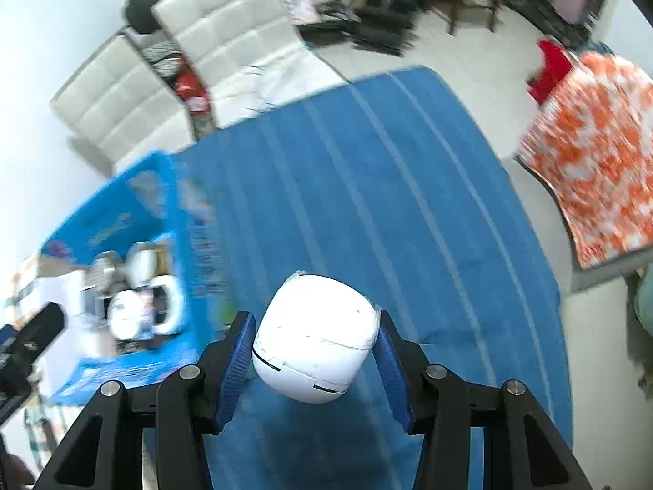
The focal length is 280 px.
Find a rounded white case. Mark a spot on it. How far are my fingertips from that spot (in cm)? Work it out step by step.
Where the fingertips would meet: at (311, 323), depth ≈ 12.9 cm
Rounded white case: at (316, 339), depth ≈ 9.6 cm
Ahead = object depth - fingertip depth = 9.6 - 12.9 = -3.3 cm
Right of the fingertips ≈ 0.1 cm
Down from the fingertips ≈ -0.3 cm
Total distance = √(ahead² + right² + down²) = √((-3.3)² + 0.1² + (-0.3)²) = 3.3 cm
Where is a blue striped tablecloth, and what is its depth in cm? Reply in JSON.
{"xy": [382, 209], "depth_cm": 30.5}
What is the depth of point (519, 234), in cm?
25.9
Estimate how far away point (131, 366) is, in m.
0.29
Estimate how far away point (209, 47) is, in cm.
73.5
